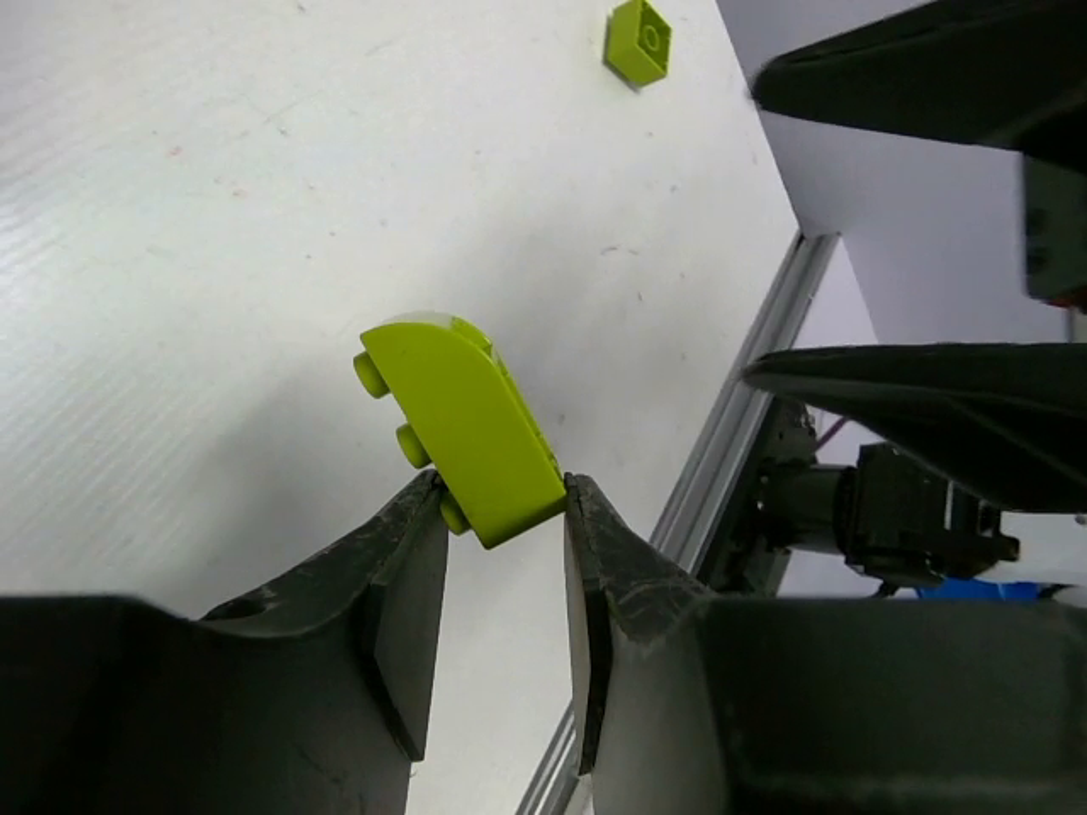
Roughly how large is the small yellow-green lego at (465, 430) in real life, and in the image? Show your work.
Real size ≈ 4.6 cm
Edges: (400, 318), (524, 530)
Apparent size = √((524 - 400)² + (530 - 318)²) = 246 px
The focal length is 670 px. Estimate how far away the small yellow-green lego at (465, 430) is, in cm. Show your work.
Distance = focal length × real size / apparent size = 670 × 4.6 / 246 = 12.5 cm
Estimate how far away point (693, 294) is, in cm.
43.8
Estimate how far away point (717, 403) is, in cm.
46.0
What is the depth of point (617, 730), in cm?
7.1
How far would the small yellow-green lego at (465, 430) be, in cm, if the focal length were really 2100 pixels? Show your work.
Distance = focal length × real size / apparent size = 2100 × 4.6 / 246 = 39.3 cm
